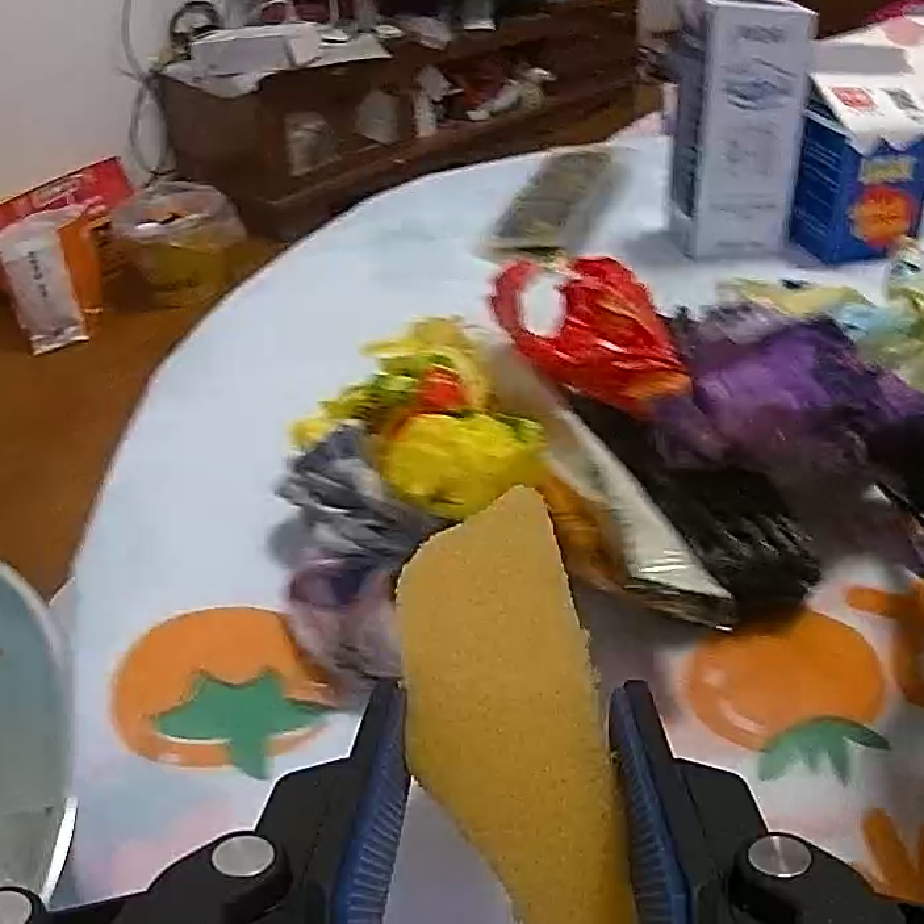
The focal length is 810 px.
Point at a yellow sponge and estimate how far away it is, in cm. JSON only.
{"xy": [502, 735], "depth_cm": 11.2}
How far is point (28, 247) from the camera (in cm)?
133.9
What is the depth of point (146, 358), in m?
1.443
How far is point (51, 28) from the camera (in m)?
1.423
